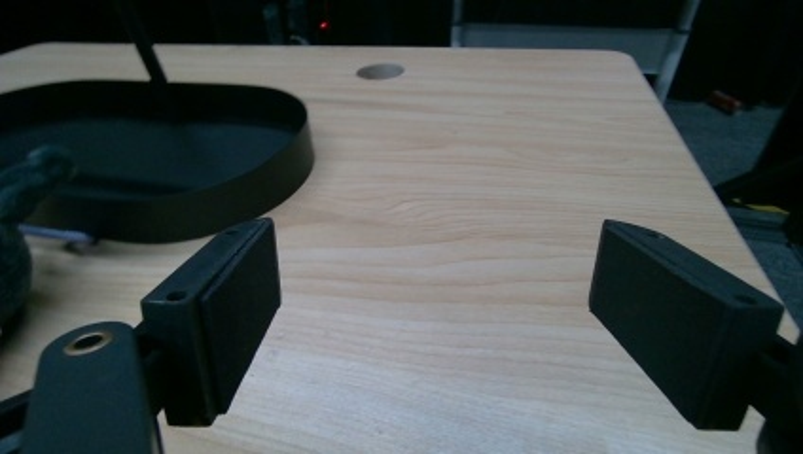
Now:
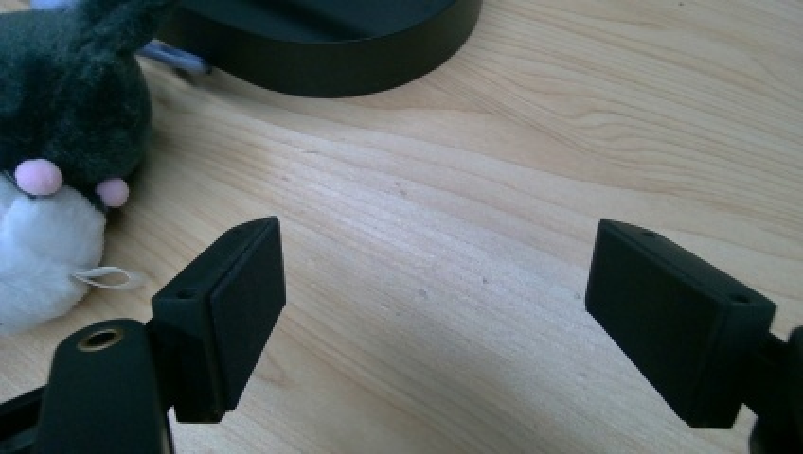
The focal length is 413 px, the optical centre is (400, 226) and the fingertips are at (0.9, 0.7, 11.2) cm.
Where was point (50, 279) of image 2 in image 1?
out of view
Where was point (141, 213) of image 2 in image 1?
[12, 359]
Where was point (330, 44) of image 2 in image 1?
[185, 193]
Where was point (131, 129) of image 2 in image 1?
[4, 274]
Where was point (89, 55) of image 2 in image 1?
out of view
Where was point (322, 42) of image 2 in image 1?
[179, 193]
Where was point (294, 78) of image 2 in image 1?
[165, 229]
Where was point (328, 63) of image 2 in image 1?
[188, 209]
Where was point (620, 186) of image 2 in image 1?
[428, 242]
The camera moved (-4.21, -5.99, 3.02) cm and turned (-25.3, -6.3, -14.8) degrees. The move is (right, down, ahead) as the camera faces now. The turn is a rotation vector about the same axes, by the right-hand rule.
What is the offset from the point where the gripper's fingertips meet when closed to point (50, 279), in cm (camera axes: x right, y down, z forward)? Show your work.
Same point in image 1: out of view, so can't triangulate
Depth by eye ≈ 11.8 cm
Right of the camera = (x − centre x) × depth ÷ focal length = (50 − 400) × 11.8 ÷ 413 = -10.0 cm
Down from the camera = (y − centre y) × depth ÷ focal length = (279 − 226) × 11.8 ÷ 413 = 1.5 cm
Offset = (right, down, depth) − fingertips = (-10.0, 1.5, 11.8) − (0.9, 0.7, 11.2) = (-10.9, 0.8, 0.6) cm
Between the fingers? no
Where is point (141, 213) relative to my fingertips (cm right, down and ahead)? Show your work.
Same point in image 1: (12, 359)
Lens distortion: small
Corrected for the turn = (12, 359) rotated by (25.3, 6.3, 14.8) degrees = (90, 81)
Disparity in y = 81 − 213 = -132 px
Pixels from centre = 81 − 226 = -145 px
Depth = (focal length × move down − pixels from centre × move ahead) ÷ disparity = (413 × (-5.99) − (-145) × 3.02) ÷ (-132) = (-2473.87 − (-437.9)) ÷ (-132) = -2035.97 ÷ (-132) = 15.4 cm
Right of the camera = (x − centre x) × depth ÷ focal length = (141 − 400) × 15.4 ÷ 413 = -9.7 cm
Down from the camera = (y − centre y) × depth ÷ focal length = (213 − 226) × 15.4 ÷ 413 = -0.5 cm
Offset = (right, down, depth) − fingertips = (-9.7, -0.5, 15.4) − (0.9, 0.7, 11.2) = (-10.6, -1.2, 4.2) cm
Between the fingers? no
